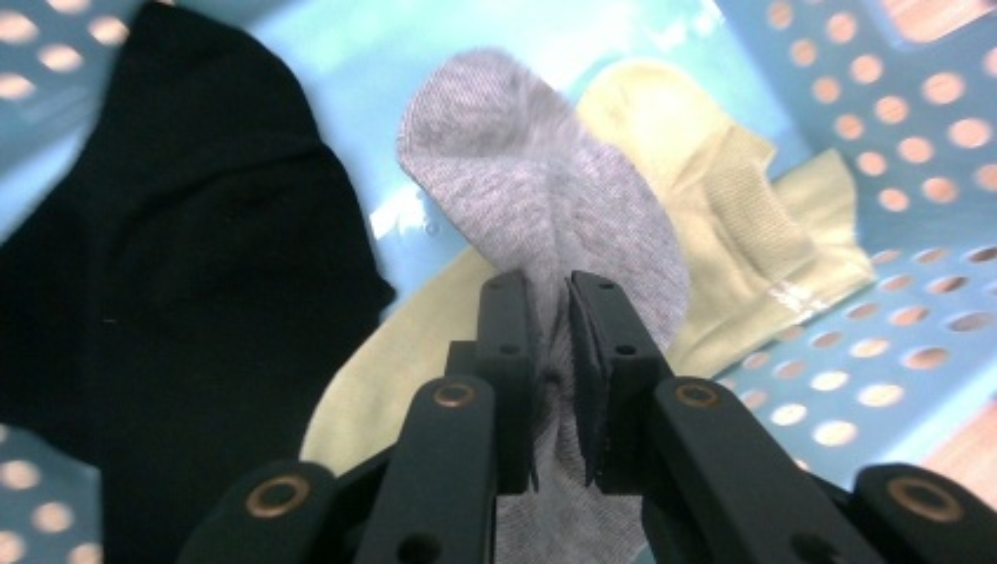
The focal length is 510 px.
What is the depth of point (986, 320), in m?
0.123
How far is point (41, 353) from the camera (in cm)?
14.9
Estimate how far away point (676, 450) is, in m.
0.064
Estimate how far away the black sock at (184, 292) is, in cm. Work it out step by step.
True span ≈ 13.0 cm
Edge pixels: (87, 462), (300, 93)
Apparent span = sqrt((300 - 87)^2 + (462 - 93)^2) = 426 px
Distance from the camera = focal length * true span / apparent span = 510 * 13.0 / 426 = 15.6 cm
